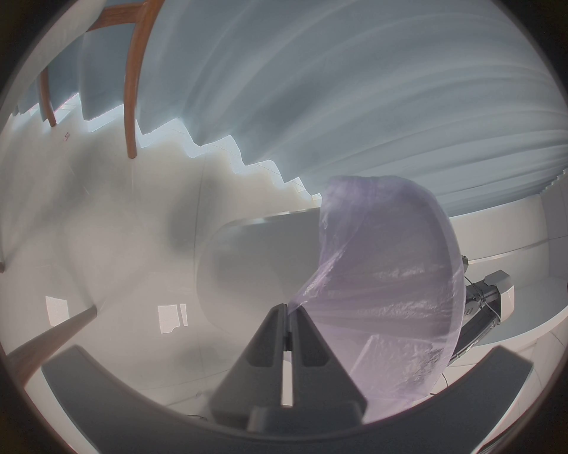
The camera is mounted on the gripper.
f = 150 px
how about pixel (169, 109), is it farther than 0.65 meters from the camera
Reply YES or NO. NO
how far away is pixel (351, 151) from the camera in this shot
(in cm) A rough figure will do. 47
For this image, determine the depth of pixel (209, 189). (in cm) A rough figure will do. 46
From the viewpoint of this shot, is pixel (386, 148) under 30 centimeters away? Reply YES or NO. NO
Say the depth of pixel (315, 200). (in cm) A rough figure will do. 92
